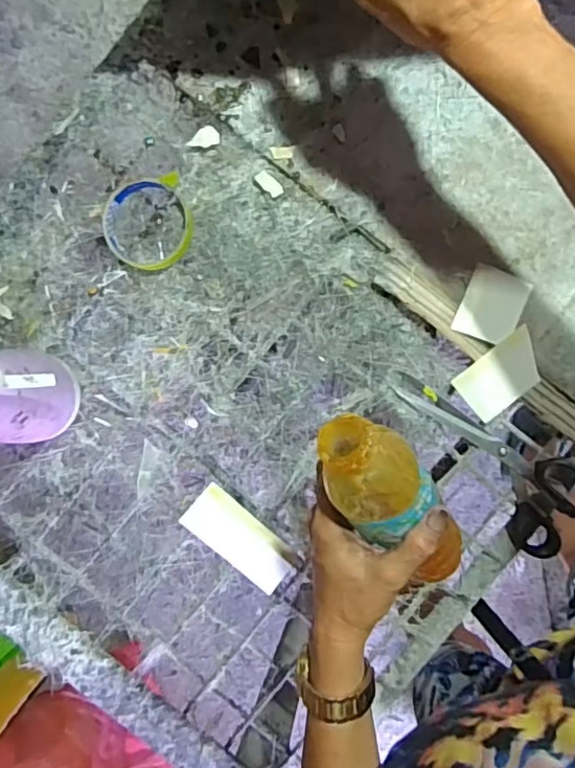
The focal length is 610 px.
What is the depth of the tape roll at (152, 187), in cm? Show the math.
Edge pixels: (149, 178), (149, 273)
Real size ≈ 9.1 cm
Size in pixels = 273 - 178 = 95 px
Depth = focal length · real size / size in pixels = 610 · 9.1 / 95 = 58.4 cm
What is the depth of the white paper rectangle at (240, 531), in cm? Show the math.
Edge pixels: (196, 500), (289, 578)
Real size ≈ 11.9 cm
Size in pixels = √((289 - 196)² + (578 - 500)²) = 121 px
Depth = focal length · real size / size in pixels = 610 · 11.9 / 121 = 60.0 cm
